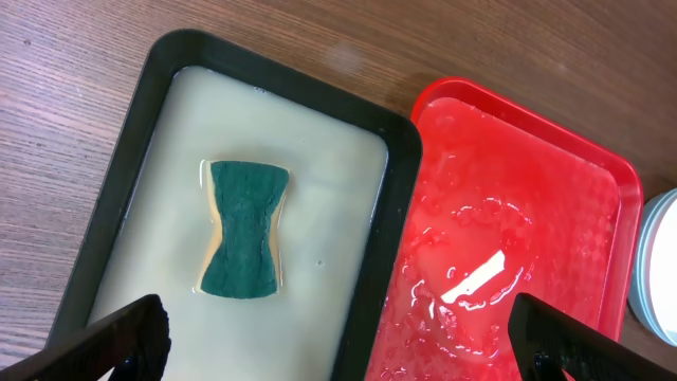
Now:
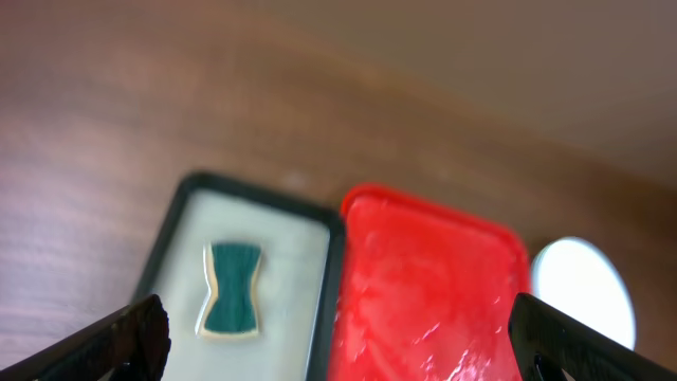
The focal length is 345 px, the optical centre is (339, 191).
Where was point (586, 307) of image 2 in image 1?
out of view
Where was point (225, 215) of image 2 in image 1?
[234, 112]
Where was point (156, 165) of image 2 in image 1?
[115, 14]
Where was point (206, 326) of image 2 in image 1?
[205, 284]
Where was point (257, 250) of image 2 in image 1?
[281, 175]
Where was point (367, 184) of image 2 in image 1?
[454, 77]
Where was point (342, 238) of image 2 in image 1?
[411, 164]
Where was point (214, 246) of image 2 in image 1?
[215, 164]
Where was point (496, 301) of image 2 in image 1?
[587, 254]
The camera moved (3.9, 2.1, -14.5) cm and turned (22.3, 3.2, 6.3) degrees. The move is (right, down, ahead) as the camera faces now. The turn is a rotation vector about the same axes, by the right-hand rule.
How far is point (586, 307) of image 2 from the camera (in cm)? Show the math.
Match in image 1: out of view, so can't triangulate
Estimated depth ≈ 52.2 cm
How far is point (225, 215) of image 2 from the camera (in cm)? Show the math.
Match in image 1: (234, 112)
Lens distortion: small
Corrected for the turn = (234, 112) rotated by (-22.3, -3.2, -6.3) degrees = (212, 261)
Disparity in y = 261 - 215 = 46 px
Pixels from centre = 261 - 191 = 70 px
Depth = (focal length × move down - pixels from centre × move ahead) / disparity = (345 × 2.1 - 70 × (-14.5)) / 46 = (724.5 - (-1015)) / 46 = 1739.5 / 46 = 37.8 cm
